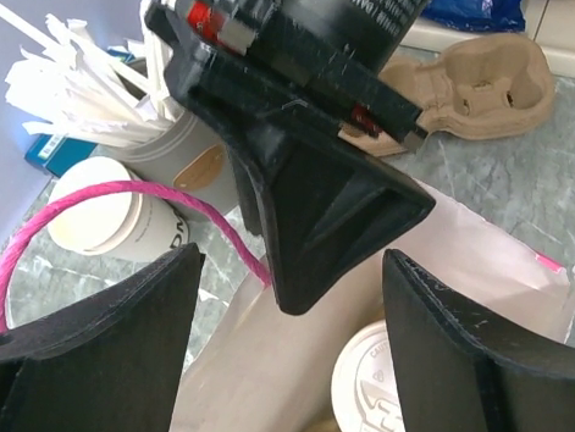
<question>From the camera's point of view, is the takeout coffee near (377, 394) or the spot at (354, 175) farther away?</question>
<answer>takeout coffee near (377, 394)</answer>
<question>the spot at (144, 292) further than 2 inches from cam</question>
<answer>yep</answer>
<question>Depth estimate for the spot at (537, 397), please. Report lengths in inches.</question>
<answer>2.0</answer>
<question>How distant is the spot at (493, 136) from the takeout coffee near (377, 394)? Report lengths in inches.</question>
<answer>11.1</answer>
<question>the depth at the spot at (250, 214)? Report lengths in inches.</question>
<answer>9.7</answer>
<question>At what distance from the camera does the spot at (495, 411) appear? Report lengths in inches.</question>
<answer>2.4</answer>
